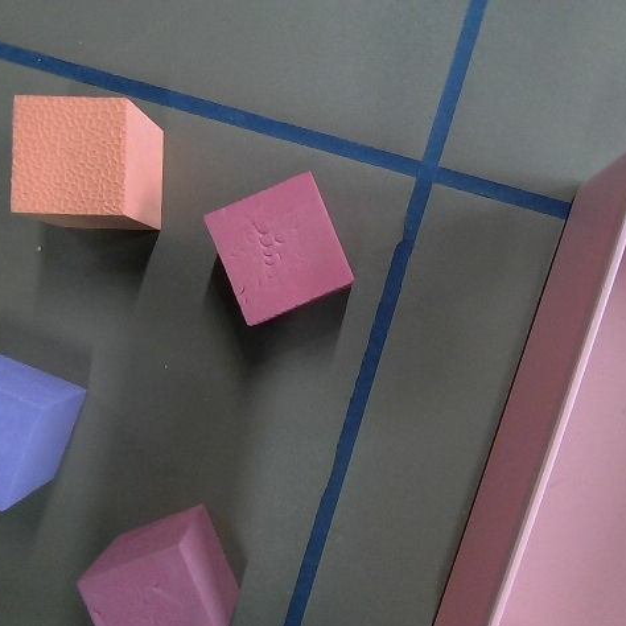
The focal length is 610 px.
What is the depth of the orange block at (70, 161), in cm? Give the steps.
Physical size ≈ 8.0 cm
Opposite edges: (12, 160), (161, 164)
Size in pixels = √((161 - 12)² + (164 - 160)²) = 149 px
Distance = focal length · physical size / size in pixels = 610 · 8.0 / 149 = 32.8 cm
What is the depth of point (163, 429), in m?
0.376
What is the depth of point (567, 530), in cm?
36.9
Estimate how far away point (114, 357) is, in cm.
37.6
